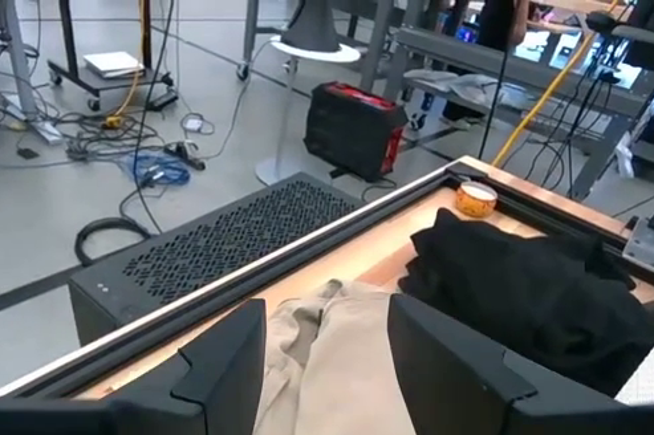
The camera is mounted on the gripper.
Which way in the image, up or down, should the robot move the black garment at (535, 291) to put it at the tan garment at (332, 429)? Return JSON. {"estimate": "down"}
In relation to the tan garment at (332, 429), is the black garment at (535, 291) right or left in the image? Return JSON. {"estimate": "right"}
